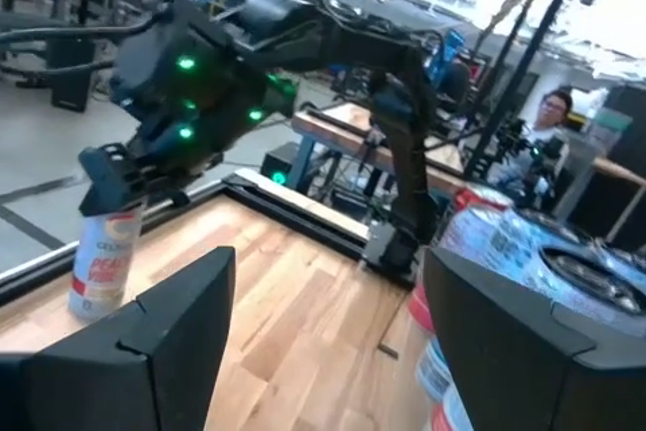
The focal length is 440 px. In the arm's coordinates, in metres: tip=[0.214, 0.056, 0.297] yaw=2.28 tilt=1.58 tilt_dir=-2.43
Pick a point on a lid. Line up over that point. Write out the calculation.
Lid: pixel (590, 276)
Spot straight below the gripper: below the picture
Gap right in the picture ≈ 0.148 m
Gap up in the picture ≈ 0.091 m
Picture right, in the arm's axes = (cos(yaw), sin(yaw)) = (cos(2.28), sin(2.28)) = (-0.651, 0.759)
Picture up, in the arm's axes = (-sin(yaw), cos(yaw)) = (-0.759, -0.651)
Move = gap right × picture right + gap up × picture up = 0.148 × (-0.651, 0.759) + 0.091 × (-0.759, -0.651) = (-0.165, 0.053) m
Target = tip + move = (0.214, 0.056) + (-0.165, 0.053) = (0.049, 0.109) m
Length of the move = √((-0.165)² + 0.053²) = 0.173 m
Lined up before the move (within 0.02 m)? 0.173 ≥ 0.02, so no
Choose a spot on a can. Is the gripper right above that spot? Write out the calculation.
Can: pixel (111, 230)
Spot straight below the gripper: below the picture
Gap right in the picture ≈ -0.143 m
Gap up in the picture ≈ 0.302 m
Picture right, in the arm's axes = (cos(yaw), sin(yaw)) = (cos(2.28), sin(2.28)) = (-0.651, 0.759)
Picture up, in the arm's axes = (-sin(yaw), cos(yaw)) = (-0.759, -0.651)
Move = gap right × picture right + gap up × picture up = -0.143 × (-0.651, 0.759) + 0.302 × (-0.759, -0.651) = (-0.136, -0.305) m
Target = tip + move = (0.214, 0.056) + (-0.136, -0.305) = (0.078, -0.249) m
Length of the move = √((-0.136)² + (-0.305)²) = 0.334 m
Lined up (within 0.02 m)? 0.334 ≥ 0.02, so no
